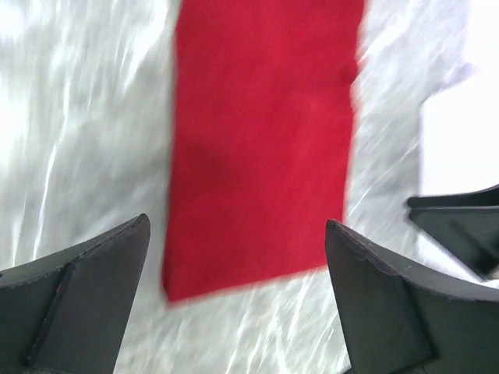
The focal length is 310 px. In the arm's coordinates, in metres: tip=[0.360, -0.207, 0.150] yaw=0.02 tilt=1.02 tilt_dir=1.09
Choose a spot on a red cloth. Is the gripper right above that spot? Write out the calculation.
Red cloth: at (267, 68)
Going straight down, the gripper lands at: (145, 205)
Error right in the picture ≈ 0.119 m
Error up in the picture ≈ 0.135 m
Picture right, in the arm's axes = (cos(yaw), sin(yaw)) = (cos(0.02), sin(0.02)) = (1.000, 0.020)
Picture up, in the arm's axes = (-sin(yaw), cos(yaw)) = (-0.020, 1.000)
Move = error right · picture right + error up · picture up = 0.119 · (1.000, 0.020) + 0.135 · (-0.020, 1.000) = (0.116, 0.137) m
New position = tip + move = (0.360, -0.207) + (0.116, 0.137) = (0.476, -0.070) m
Length of the move = √(0.116² + 0.137²) = 0.180 m
Lined up (within 0.02 m)? 0.180 ≥ 0.02, so no
